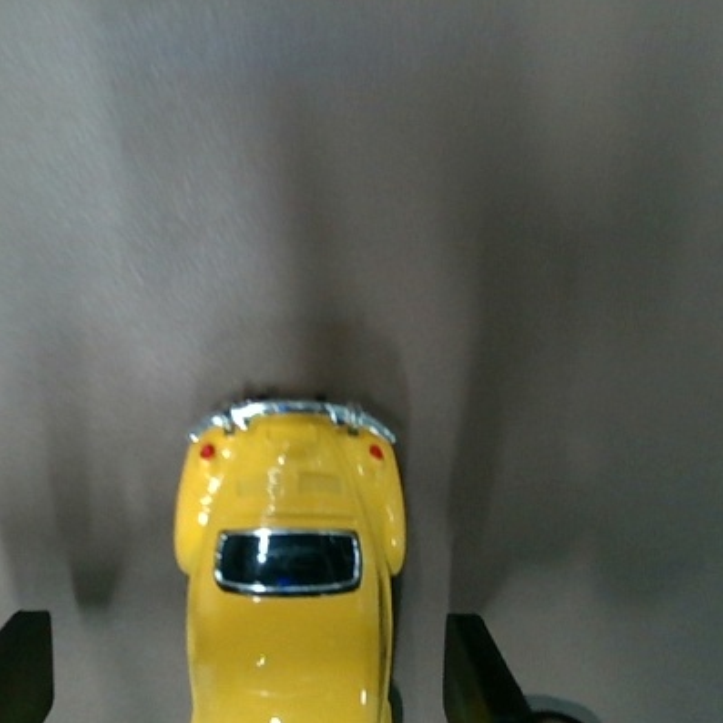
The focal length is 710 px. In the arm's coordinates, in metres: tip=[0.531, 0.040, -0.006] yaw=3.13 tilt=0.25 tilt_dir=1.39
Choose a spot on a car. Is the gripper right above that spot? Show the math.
Car: at (290, 621)
Where the gripper would land: (250, 633)
Gap right in the picture ≈ 0.012 m
Gap up in the picture ≈ 0.033 m
Picture right, in the arm's axes = (cos(yaw), sin(yaw)) = (cos(3.13), sin(3.13)) = (-1.000, 0.012)
Picture up, in the arm's axes = (-sin(yaw), cos(yaw)) = (-0.012, -1.000)
Move = gap right * picture right + gap up * picture up = 0.012 * (-1.000, 0.012) + 0.033 * (-0.012, -1.000) = (-0.012, -0.033) m
Target = tip + move = (0.531, 0.040) + (-0.012, -0.033) = (0.519, 0.007) m
Length of the move = sqrt((-0.012)^2 + (-0.033)^2) = 0.035 m
Lined up (within 0.02 m)? 0.035 >= 0.02, so no
